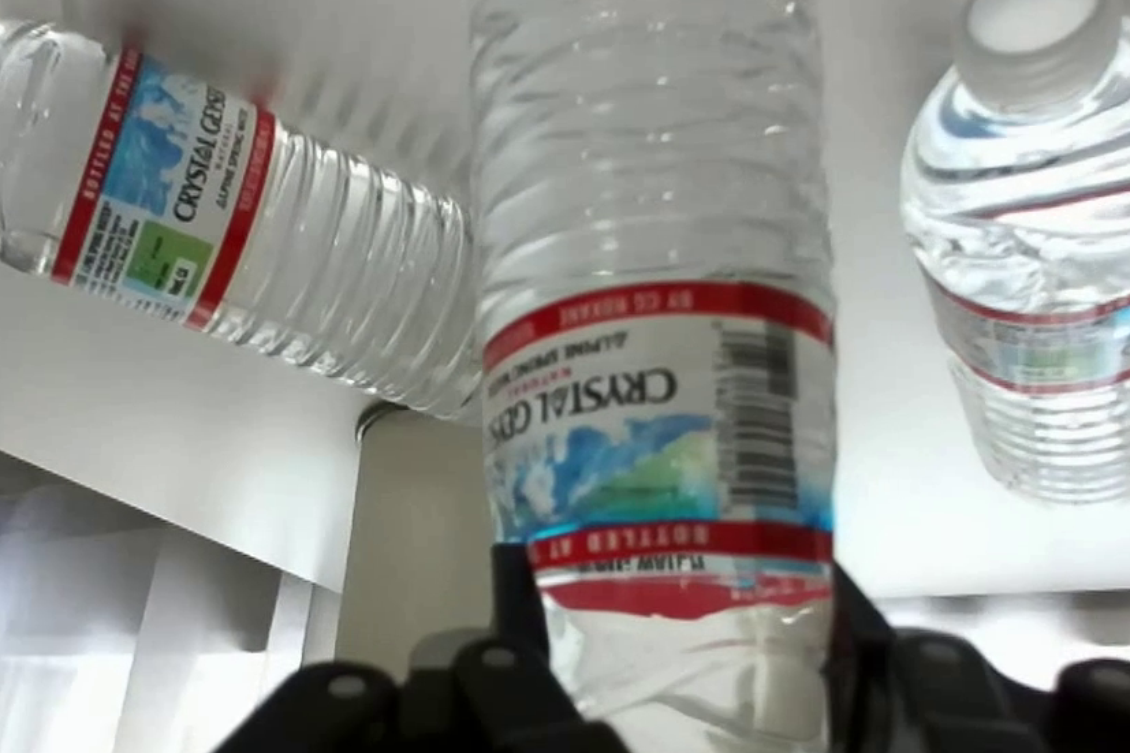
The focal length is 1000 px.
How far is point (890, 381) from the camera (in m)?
0.414
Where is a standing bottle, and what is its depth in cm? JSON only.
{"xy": [1063, 265], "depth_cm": 20.9}
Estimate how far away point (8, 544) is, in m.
1.435
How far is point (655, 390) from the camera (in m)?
0.157
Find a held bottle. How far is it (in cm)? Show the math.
Location: (660, 396)
Opposite edges: (481, 402), (833, 389)
Apparent span = √((833 − 481)² + (402 − 389)²) = 352 px
True span ≈ 5.9 cm
Distance = focal length × true span / apparent span = 1000 × 5.9 / 352 = 16.8 cm
